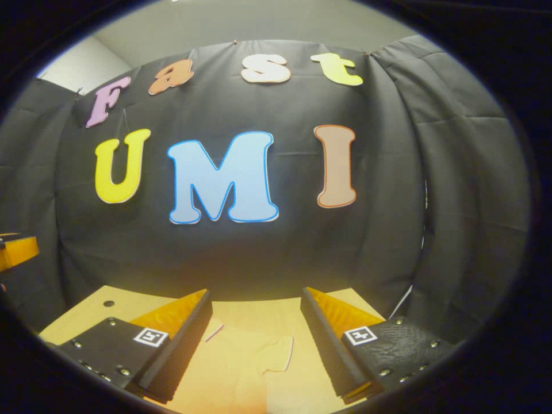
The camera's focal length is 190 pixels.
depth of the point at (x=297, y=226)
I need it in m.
0.624 m.

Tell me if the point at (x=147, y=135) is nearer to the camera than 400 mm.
No.

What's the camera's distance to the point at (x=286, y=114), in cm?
62.9 cm.

